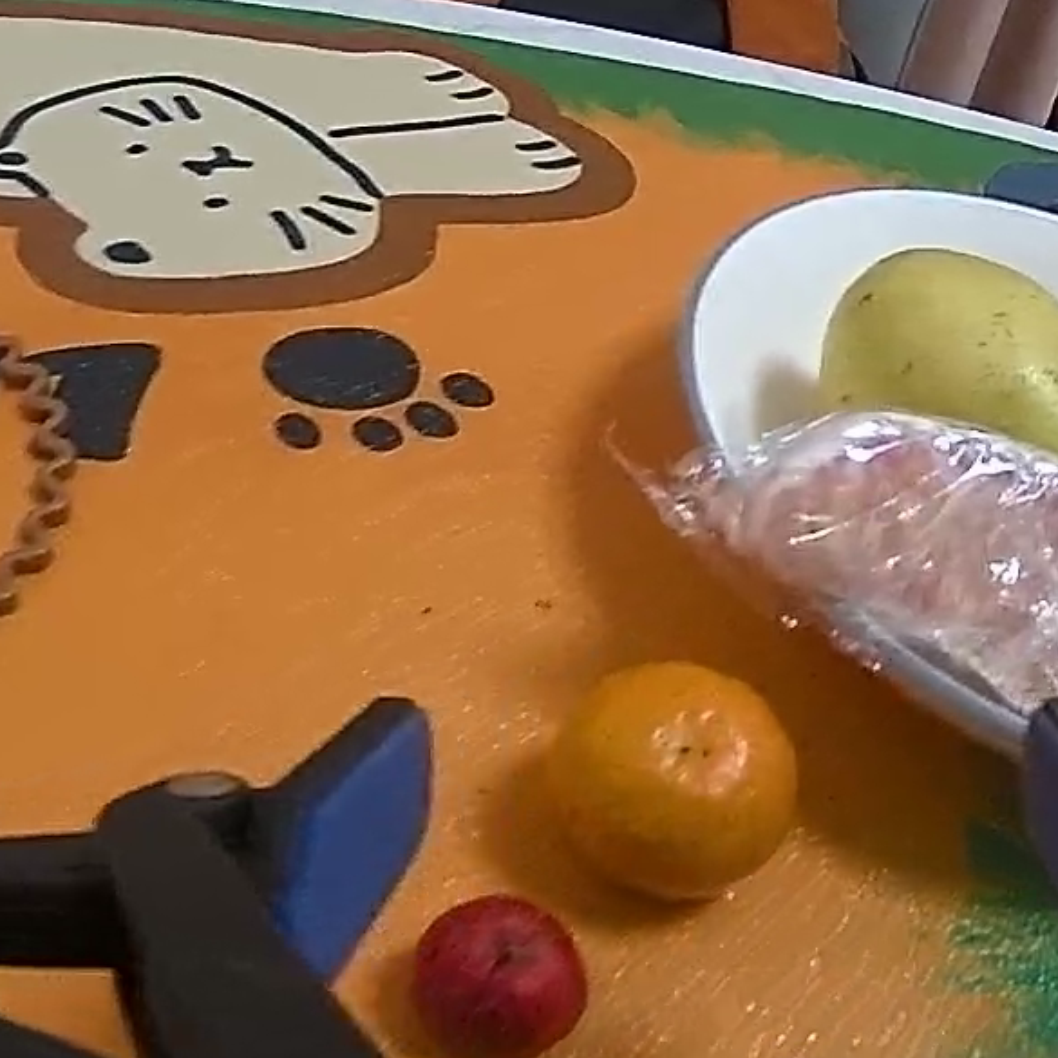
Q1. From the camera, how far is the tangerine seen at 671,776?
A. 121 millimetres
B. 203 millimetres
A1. B

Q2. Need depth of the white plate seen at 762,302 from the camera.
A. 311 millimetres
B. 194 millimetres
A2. A

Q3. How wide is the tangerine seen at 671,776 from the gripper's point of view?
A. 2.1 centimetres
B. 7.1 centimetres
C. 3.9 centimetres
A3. C

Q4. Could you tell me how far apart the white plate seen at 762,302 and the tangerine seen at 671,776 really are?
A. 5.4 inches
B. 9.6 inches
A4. A

